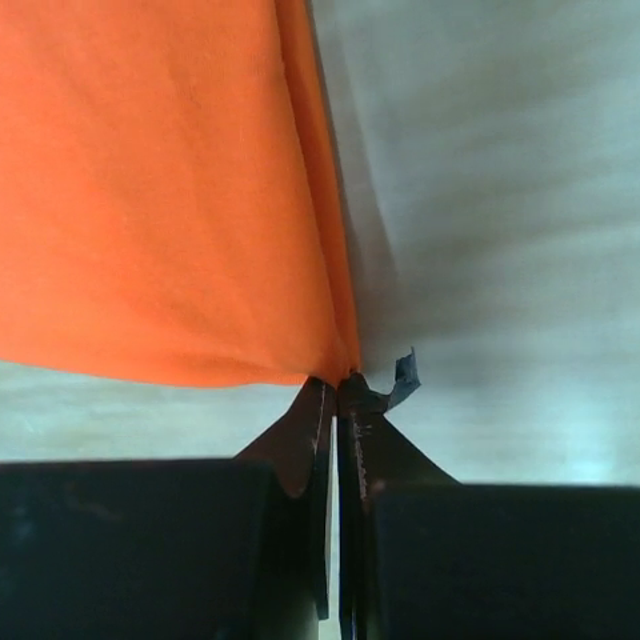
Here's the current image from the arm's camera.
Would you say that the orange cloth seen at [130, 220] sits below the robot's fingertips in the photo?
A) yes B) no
B

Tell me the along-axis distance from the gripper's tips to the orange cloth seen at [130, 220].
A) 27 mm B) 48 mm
A

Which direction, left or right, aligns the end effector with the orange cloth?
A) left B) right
A

